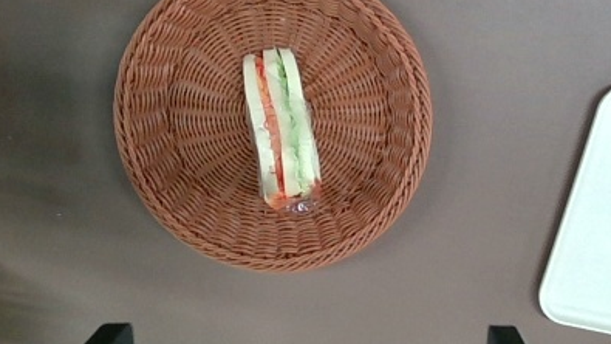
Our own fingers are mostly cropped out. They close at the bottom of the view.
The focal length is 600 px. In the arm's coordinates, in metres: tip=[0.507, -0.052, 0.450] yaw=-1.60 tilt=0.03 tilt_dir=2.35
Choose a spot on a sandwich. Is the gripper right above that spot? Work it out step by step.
Sandwich: at (271, 75)
Spot straight below the gripper: (353, 112)
Offset right in the image ~ -0.073 m
Offset up in the image ~ 0.040 m
Image right, in the arm's axes = (cos(yaw), sin(yaw)) = (cos(-1.60), sin(-1.60)) = (-0.029, -1.000)
Image up, in the arm's axes = (-sin(yaw), cos(yaw)) = (1.000, -0.029)
Move = offset right * image right + offset up * image up = -0.073 * (-0.029, -1.000) + 0.040 * (1.000, -0.029) = (0.042, 0.072) m
Target = tip + move = (0.507, -0.052) + (0.042, 0.072) = (0.549, 0.020) m
Length of the move = sqrt(0.042**2 + 0.072**2) = 0.083 m
Lined up (within 0.02 m)? 0.083 >= 0.02, so no
